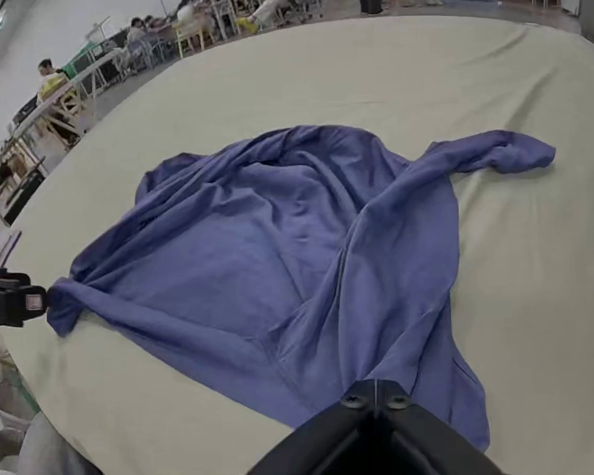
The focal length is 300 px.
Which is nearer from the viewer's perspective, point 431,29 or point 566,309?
point 566,309

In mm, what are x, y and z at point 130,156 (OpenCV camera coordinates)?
(-408, -191, 648)

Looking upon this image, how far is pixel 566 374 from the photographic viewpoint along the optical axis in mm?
138

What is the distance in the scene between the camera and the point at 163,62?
5297 millimetres

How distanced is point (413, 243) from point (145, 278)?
0.967 ft

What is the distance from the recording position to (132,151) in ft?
2.17

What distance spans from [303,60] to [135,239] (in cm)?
63.7

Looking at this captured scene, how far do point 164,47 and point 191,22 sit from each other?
3.982ft

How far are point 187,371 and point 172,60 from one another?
6468 mm

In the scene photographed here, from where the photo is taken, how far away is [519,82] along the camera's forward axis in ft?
1.33

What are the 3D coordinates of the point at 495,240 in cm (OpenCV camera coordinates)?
(17.8, 0.1, 22.9)

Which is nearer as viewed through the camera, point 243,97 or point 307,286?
point 307,286

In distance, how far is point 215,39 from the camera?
475.5 centimetres

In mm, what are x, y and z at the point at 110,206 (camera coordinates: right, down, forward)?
(-360, -61, 513)

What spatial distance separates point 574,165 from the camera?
0.25 meters

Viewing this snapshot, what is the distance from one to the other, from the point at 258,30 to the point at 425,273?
5.12 m

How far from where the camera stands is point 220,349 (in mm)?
218

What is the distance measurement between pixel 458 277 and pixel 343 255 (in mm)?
100

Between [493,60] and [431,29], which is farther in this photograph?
[431,29]

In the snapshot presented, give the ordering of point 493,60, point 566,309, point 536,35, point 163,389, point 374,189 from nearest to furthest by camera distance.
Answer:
point 566,309 < point 163,389 < point 374,189 < point 493,60 < point 536,35

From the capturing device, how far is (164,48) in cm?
503.8

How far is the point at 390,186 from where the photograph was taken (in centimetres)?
27.5

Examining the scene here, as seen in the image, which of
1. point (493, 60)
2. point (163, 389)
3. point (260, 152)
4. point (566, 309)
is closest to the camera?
point (566, 309)
